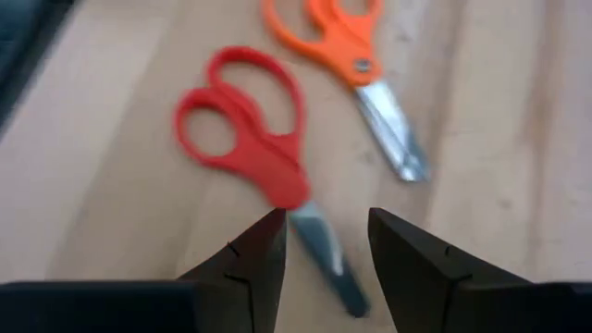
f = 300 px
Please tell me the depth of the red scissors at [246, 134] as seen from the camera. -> 12.4 cm
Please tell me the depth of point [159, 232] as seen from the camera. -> 11.9 cm
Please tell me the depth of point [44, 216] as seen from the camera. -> 11.9 cm
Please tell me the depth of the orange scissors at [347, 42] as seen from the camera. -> 14.1 cm
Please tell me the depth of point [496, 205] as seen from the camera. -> 12.7 cm
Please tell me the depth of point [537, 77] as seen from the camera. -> 14.4 cm
